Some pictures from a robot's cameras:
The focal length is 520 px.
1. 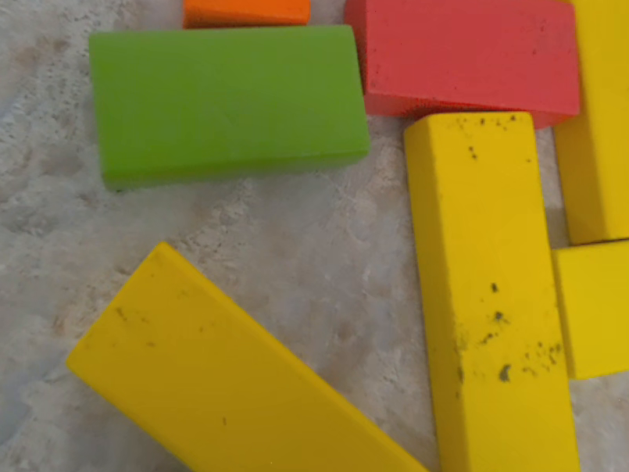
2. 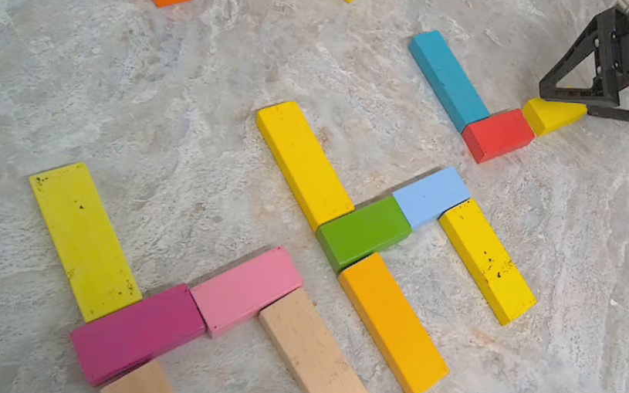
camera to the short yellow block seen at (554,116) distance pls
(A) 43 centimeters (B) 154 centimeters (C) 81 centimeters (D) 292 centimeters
A
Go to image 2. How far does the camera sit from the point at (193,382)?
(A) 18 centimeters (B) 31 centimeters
B
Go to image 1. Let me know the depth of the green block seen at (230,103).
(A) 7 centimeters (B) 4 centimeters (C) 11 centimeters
C
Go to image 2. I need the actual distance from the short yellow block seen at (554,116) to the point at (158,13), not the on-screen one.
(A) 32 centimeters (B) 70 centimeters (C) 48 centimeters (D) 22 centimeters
A
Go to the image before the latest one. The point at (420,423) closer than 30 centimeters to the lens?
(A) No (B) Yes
B
